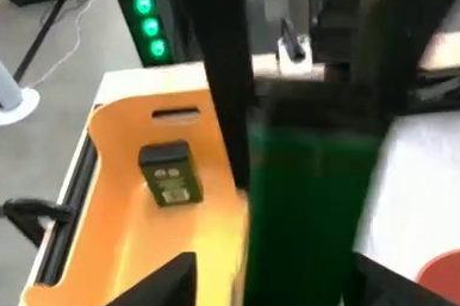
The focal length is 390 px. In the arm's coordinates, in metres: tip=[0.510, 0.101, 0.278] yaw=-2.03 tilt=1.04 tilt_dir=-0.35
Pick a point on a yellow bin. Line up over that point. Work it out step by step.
Yellow bin: at (80, 261)
Spot straight below the gripper: (273, 272)
Offset right in the image ≈ -0.216 m
Offset up in the image ≈ 0.153 m
Image right, in the arm's axes = (cos(yaw), sin(yaw)) = (cos(-2.03), sin(-2.03)) = (-0.443, -0.896)
Image up, in the arm's axes = (-sin(yaw), cos(yaw)) = (0.896, -0.443)
Move = offset right × image right + offset up × image up = -0.216 × (-0.443, -0.896) + 0.153 × (0.896, -0.443) = (0.233, 0.126) m
Target = tip + move = (0.510, 0.101) + (0.233, 0.126) = (0.743, 0.227) m
Distance to move = √(0.233² + 0.126²) = 0.265 m
Lined up before moving (within 0.02 m)? 0.265 ≥ 0.02, so no
